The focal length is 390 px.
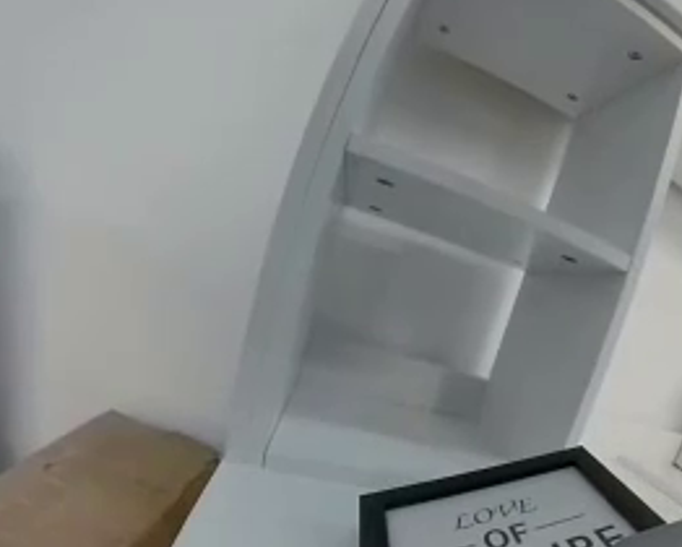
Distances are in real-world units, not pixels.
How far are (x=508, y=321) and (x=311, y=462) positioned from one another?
0.337 meters

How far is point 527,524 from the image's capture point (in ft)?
0.491

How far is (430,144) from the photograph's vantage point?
1.781 ft

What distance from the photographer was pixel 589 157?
1.413 ft

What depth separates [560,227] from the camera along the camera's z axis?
0.287 m

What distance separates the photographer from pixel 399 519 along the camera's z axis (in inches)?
7.25

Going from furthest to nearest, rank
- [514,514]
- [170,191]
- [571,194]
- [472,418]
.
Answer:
[170,191] > [472,418] > [571,194] > [514,514]

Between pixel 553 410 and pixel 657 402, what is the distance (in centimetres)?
41.8

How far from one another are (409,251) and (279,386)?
29.2 centimetres

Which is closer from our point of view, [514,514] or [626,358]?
[514,514]

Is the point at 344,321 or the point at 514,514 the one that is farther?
the point at 344,321

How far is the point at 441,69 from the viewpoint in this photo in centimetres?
54.0

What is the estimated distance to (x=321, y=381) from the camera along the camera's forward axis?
50.9cm

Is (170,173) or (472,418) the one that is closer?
(472,418)

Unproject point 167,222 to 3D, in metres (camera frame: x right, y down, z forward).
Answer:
(-0.229, -0.072, 0.557)

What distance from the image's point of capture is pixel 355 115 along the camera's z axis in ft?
0.949

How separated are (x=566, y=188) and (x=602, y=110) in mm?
113

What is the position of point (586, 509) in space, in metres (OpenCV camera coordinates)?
(0.119, 0.116, 0.145)

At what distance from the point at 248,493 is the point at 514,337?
0.368 m

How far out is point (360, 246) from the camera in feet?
1.778

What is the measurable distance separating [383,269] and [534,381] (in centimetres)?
25.0

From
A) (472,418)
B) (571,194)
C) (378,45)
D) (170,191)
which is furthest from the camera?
(170,191)

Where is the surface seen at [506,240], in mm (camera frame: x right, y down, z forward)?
(159, -38, 374)
